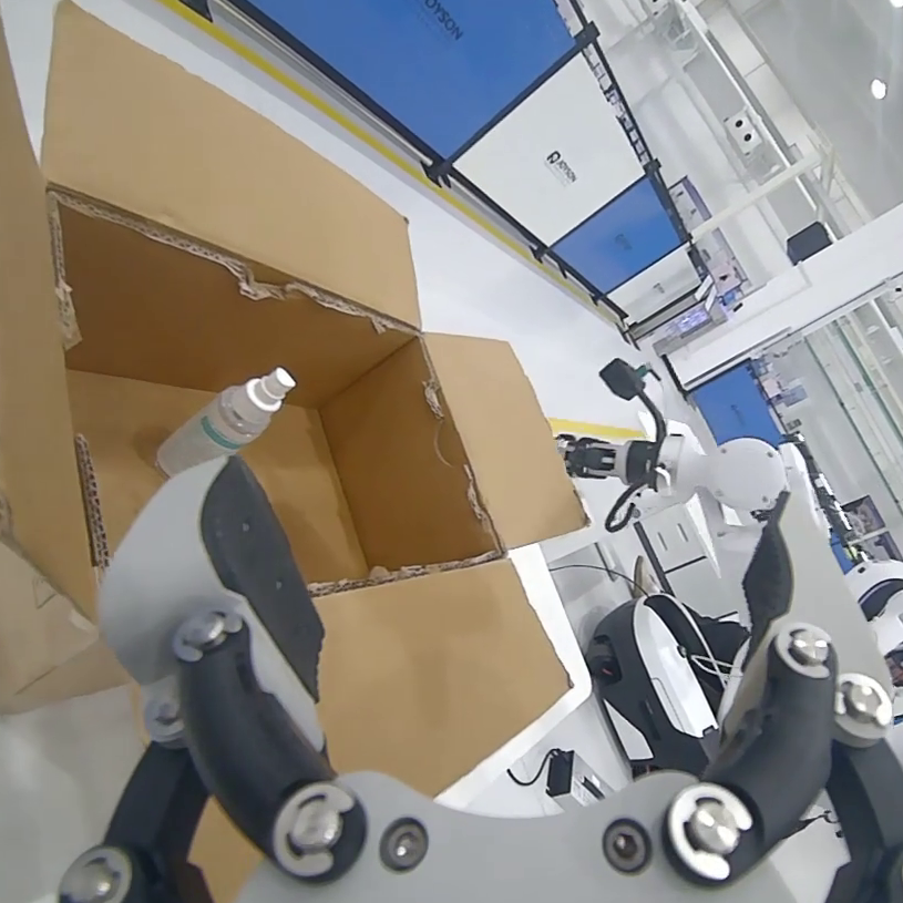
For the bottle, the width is 3.9cm.
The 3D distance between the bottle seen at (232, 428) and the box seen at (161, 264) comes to 11.1cm.
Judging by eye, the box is 31.9cm from the camera.
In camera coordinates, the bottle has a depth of 36.6cm.
